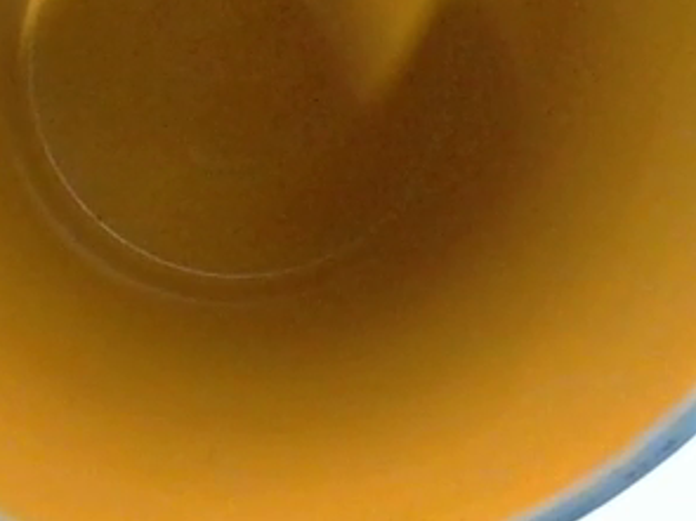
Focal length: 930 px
Pick the farther one: the point at (22, 423) or the point at (208, 281).
The point at (208, 281)

How much farther off is the point at (293, 189) than the point at (503, 243) in mm? A rough figure will do.
~52 millimetres

Find the distance between the point at (355, 482) and the camera. (Unit: mm) A rough figure will do.
~74 millimetres

Give me the depth of the point at (86, 248). (Unit: mm) A rough figure will do.
~134 millimetres

